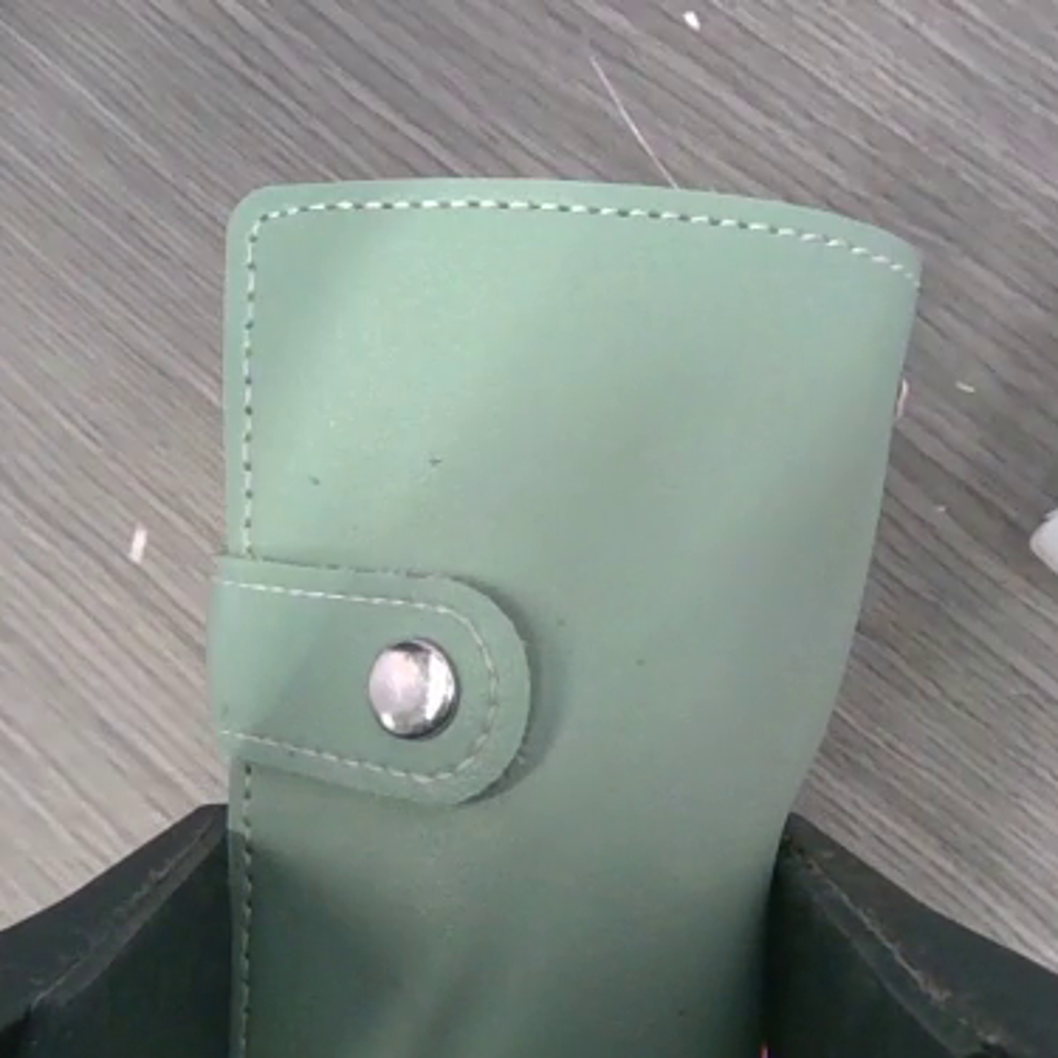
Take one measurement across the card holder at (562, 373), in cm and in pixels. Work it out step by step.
Actual span ≈ 6.5 cm
Opposite edges: (213, 691), (828, 720)
Span in pixels = √((828 − 213)² + (720 − 691)²) = 616 px
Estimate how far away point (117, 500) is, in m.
0.254
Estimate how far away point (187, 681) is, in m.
0.249
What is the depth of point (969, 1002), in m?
0.086
